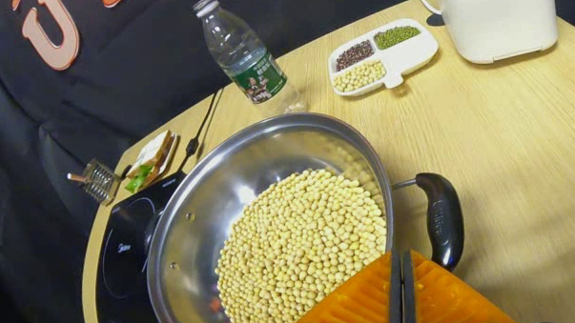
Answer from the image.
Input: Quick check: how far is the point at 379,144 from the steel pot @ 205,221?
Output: 218 mm
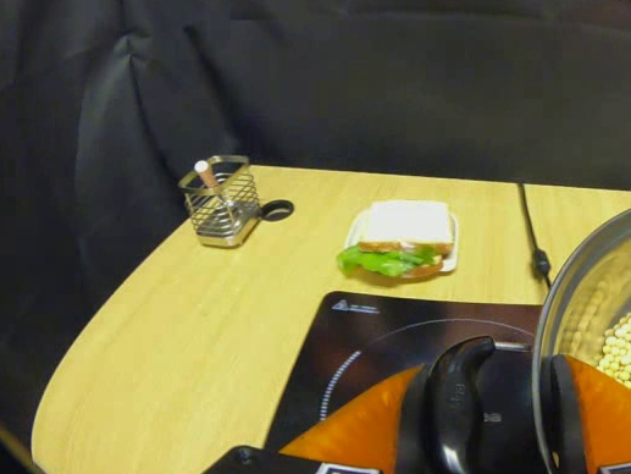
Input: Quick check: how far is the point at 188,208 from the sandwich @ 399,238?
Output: 298 mm
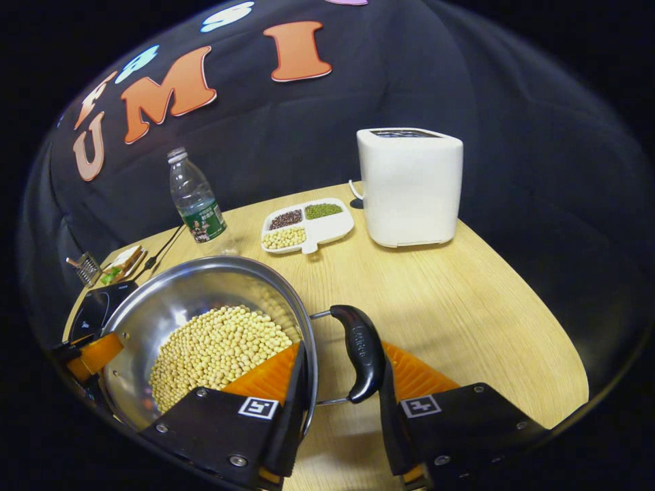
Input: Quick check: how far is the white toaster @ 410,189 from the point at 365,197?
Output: 89 mm
